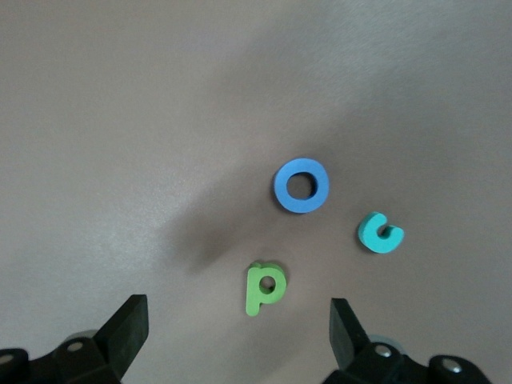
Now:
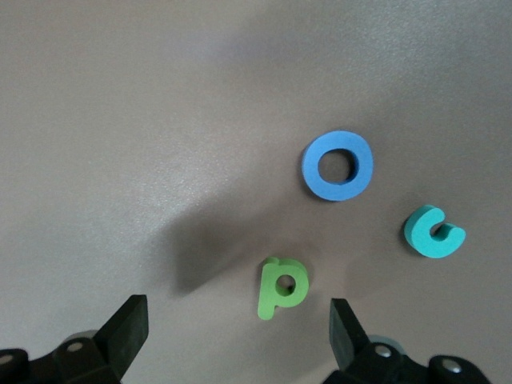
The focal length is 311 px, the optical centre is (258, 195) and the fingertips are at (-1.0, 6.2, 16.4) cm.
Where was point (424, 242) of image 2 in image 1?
[373, 240]
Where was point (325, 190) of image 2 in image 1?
[293, 205]
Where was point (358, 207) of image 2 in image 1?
[320, 217]
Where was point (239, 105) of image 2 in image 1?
[221, 141]
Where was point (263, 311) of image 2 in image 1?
[250, 309]
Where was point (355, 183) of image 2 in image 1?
[316, 198]
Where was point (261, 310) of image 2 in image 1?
[248, 307]
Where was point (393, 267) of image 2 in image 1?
[351, 263]
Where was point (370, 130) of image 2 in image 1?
[325, 156]
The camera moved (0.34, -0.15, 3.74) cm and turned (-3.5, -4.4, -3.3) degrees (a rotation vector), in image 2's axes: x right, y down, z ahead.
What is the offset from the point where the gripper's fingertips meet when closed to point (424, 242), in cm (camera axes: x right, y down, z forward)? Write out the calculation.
Same point in image 1: (373, 240)
Lens distortion: small, but the shift is too small to rely on once the turn is undone
Depth by eye ≈ 14.9 cm
Right of the camera = (x − centre x) × depth ÷ focal length = (424 − 258) × 14.9 ÷ 311 = 8.0 cm
Down from the camera = (y − centre y) × depth ÷ focal length = (242 − 195) × 14.9 ÷ 311 = 2.3 cm
From the fingertips = (right, down, depth) − fingertips = (8.0, 2.3, 14.9) − (-1.0, 6.2, 16.4) = (9.0, -3.9, -1.5) cm
Would closing now pinch that exact spot? no
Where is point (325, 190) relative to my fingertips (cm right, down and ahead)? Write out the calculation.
Same point in image 1: (293, 205)
Lens distortion: small
Corrected for the turn = (293, 205) rotated by (3.5, 4.4, 3.3) degrees = (317, 189)
Parallax in x = 317 − 325 = -8 px, too small to triangulate
Depth by eye ≈ 14.7 cm
Right of the camera = (x − centre x) × depth ÷ focal length = (325 − 258) × 14.7 ÷ 311 = 3.2 cm
Down from the camera = (y − centre y) × depth ÷ focal length = (190 − 195) × 14.7 ÷ 311 = -0.2 cm
From the fingertips = (right, down, depth) − fingertips = (3.2, -0.2, 14.7) − (-1.0, 6.2, 16.4) = (4.2, -6.4, -1.7) cm
Would closing now pinch that exact spot? no
